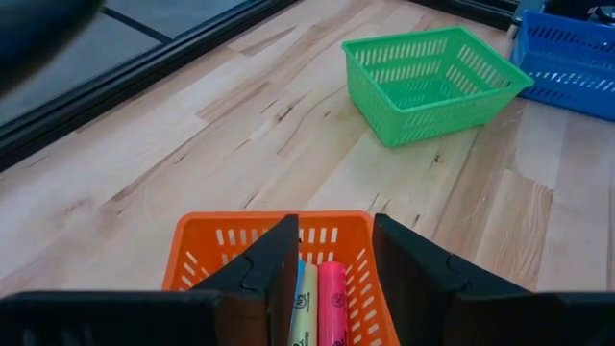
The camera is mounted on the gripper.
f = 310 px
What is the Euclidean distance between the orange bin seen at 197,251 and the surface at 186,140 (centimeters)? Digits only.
14
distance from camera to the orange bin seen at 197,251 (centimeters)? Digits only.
18
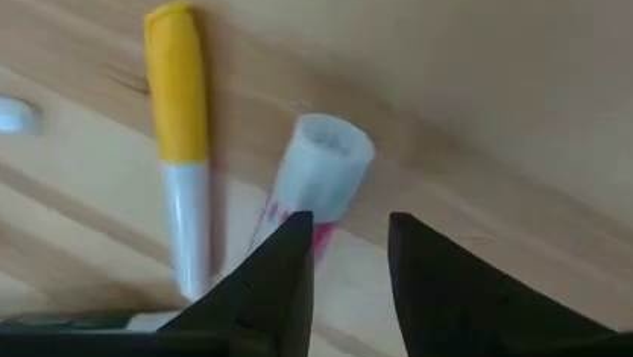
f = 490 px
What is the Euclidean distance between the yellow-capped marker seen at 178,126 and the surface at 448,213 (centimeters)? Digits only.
7
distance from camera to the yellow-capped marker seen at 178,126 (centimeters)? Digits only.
12
